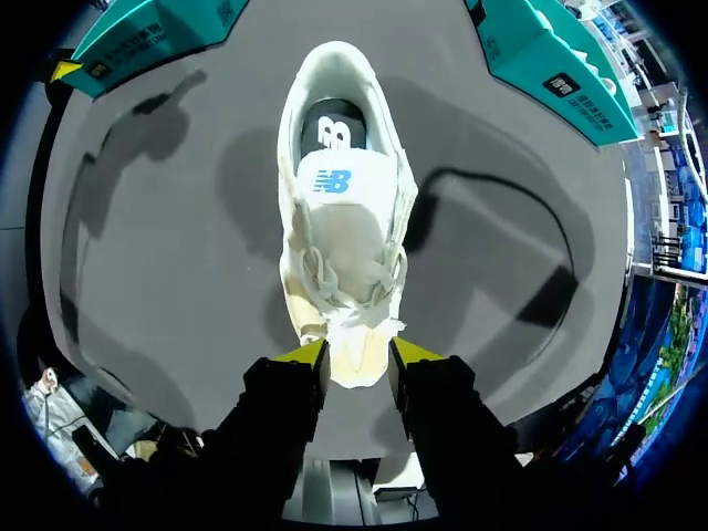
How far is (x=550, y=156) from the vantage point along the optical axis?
264 millimetres

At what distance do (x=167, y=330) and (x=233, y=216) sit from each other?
7.18 inches

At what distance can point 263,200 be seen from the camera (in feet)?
0.734

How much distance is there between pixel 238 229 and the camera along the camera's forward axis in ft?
0.731

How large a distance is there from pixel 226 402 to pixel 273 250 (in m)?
0.227

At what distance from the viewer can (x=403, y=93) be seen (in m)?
0.229

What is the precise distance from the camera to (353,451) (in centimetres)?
26.7

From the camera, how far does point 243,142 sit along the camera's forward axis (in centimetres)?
21.4

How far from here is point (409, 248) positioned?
247 mm

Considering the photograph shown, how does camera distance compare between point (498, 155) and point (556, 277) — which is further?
point (556, 277)

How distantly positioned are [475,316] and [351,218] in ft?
0.745

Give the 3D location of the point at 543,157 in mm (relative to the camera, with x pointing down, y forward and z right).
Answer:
(-153, 262, 291)

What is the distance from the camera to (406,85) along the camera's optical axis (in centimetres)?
22.8

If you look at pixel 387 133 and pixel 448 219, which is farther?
pixel 448 219

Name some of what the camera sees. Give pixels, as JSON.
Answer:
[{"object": "dark insole", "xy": [329, 133]}]

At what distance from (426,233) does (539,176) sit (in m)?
0.221

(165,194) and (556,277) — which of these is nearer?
(165,194)

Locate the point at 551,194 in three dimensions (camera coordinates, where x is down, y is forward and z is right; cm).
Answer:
(-9.5, 26.9, 30.3)
